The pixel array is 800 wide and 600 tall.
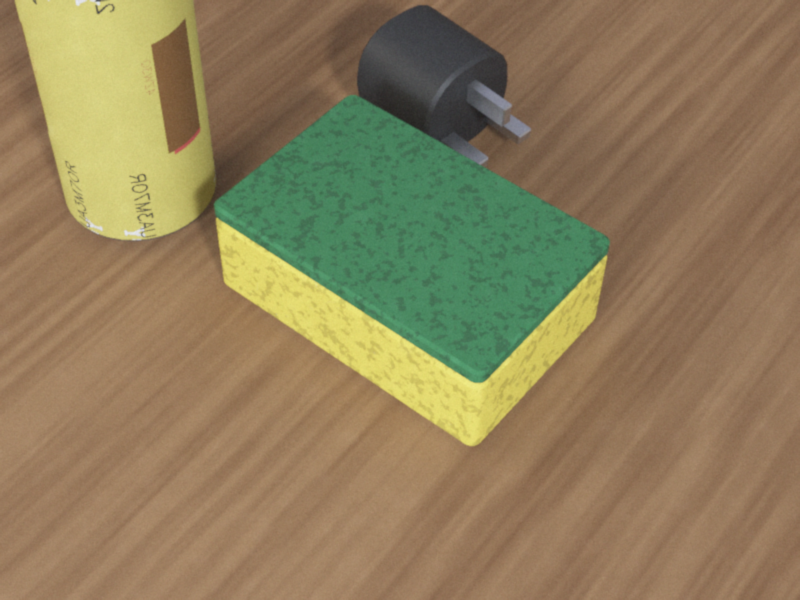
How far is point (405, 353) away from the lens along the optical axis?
40.4cm

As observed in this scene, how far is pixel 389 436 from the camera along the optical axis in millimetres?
418

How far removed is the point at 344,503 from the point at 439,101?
0.491 ft

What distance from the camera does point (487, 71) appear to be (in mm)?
481

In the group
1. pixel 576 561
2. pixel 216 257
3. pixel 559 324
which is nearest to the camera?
pixel 576 561

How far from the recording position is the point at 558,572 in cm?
38.9

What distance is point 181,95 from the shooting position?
42.8cm

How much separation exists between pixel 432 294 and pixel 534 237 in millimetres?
40

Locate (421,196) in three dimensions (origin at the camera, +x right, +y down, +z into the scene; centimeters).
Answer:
(0.7, -3.3, 43.0)

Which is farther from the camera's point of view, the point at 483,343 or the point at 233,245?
the point at 233,245

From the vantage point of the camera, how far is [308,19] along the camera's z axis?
547mm

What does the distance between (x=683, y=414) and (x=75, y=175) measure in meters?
0.212

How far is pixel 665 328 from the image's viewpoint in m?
0.447

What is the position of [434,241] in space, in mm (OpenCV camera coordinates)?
(11, -18, 418)

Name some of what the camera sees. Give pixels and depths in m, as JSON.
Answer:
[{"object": "charger", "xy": [438, 80], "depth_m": 0.469}]

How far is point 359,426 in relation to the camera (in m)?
0.420

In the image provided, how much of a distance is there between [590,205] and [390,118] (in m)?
0.082

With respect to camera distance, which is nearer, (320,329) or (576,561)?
(576,561)
